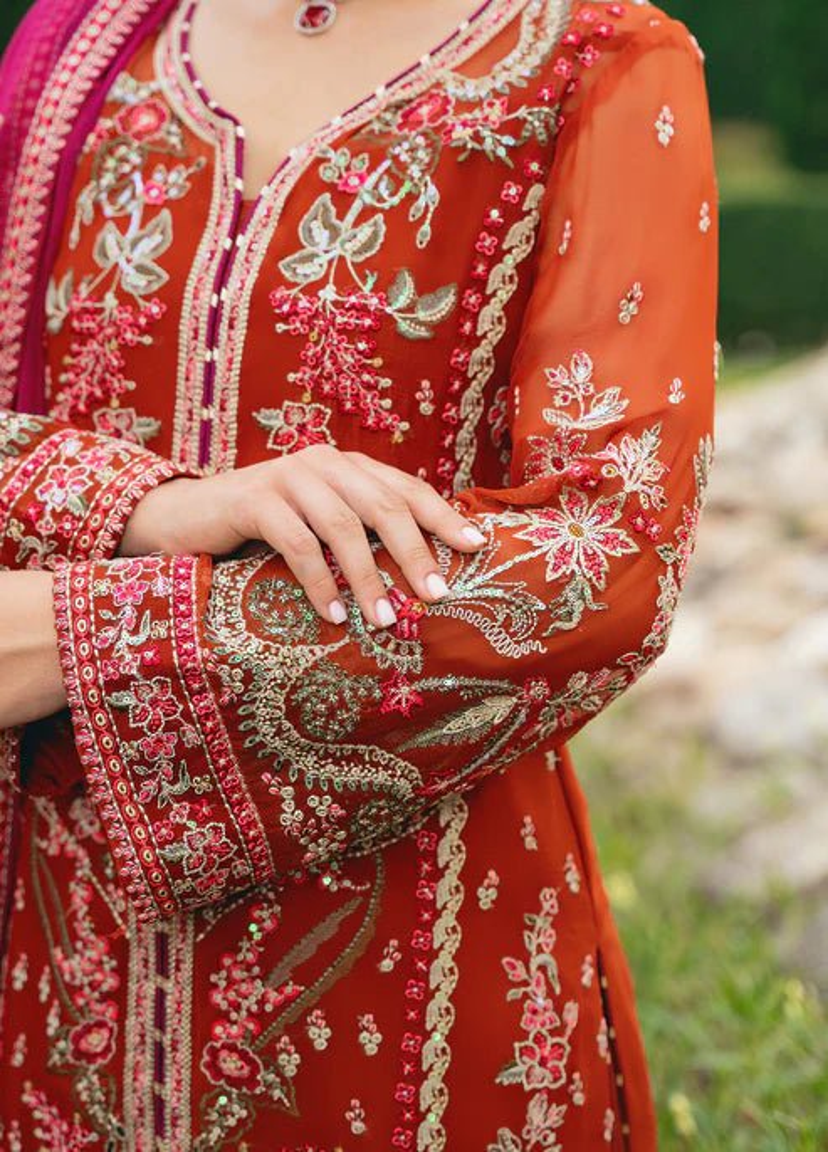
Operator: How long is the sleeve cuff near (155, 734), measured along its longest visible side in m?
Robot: ~0.170 m
